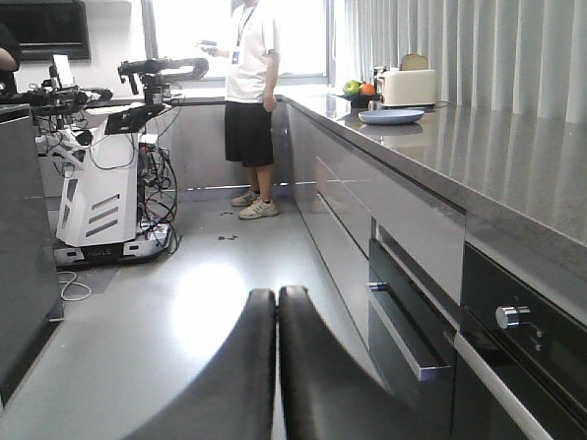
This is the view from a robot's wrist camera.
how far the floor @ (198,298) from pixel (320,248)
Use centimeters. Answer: roughly 68.9 cm
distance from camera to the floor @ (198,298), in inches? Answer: roughly 85.3 in
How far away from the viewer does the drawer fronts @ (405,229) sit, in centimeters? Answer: roughly 115.0 cm
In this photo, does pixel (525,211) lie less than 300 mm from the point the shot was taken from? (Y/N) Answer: N
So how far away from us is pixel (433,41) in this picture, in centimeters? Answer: roughly 227.1 cm
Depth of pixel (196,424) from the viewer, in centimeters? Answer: roughly 6.5 cm
